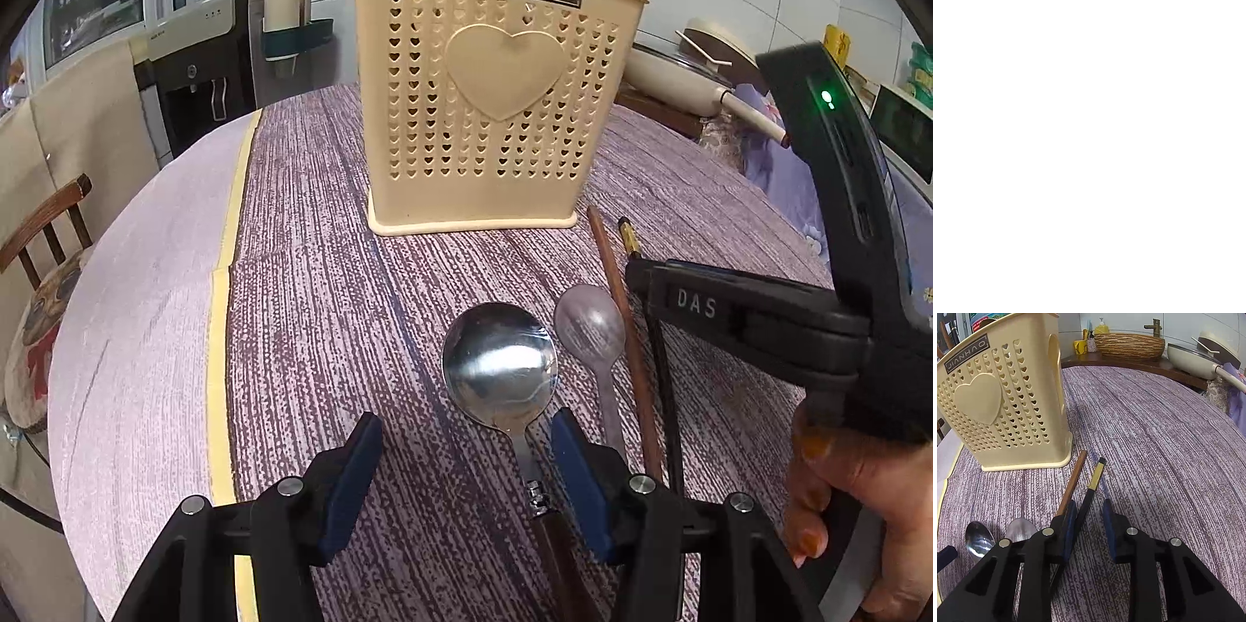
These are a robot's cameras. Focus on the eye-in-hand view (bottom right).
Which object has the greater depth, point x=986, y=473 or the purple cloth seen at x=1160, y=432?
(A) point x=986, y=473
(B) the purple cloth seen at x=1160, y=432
(B)
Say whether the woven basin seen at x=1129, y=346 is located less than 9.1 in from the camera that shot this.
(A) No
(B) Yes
(A)
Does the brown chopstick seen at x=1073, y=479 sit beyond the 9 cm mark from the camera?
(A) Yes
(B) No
(A)
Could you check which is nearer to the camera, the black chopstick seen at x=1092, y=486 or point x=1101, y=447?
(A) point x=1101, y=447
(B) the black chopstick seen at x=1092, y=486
(B)
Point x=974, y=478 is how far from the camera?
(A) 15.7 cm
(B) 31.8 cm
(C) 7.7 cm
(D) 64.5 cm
(A)
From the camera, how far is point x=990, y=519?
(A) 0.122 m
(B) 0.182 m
(A)
